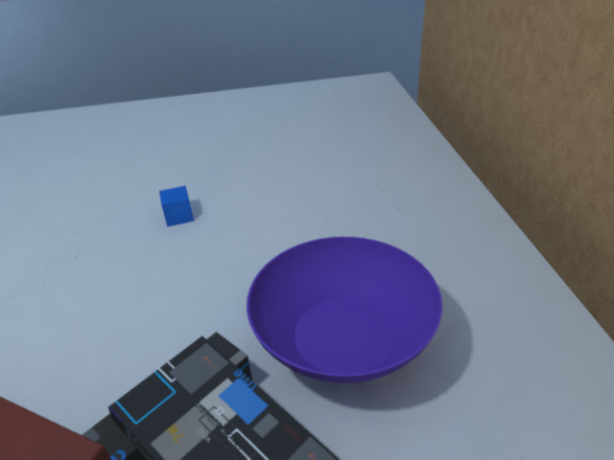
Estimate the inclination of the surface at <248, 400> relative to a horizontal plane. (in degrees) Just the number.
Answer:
9
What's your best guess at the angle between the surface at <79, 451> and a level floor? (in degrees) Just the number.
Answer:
0
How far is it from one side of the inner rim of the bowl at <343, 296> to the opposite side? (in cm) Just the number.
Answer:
13.4
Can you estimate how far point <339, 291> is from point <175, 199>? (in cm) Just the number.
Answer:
20.1
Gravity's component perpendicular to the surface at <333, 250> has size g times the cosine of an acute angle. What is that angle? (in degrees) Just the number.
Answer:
63
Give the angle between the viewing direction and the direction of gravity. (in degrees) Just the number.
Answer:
53
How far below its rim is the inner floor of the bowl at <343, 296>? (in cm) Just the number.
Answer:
4.0
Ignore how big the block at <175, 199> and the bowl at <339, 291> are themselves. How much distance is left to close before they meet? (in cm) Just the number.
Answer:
15.3
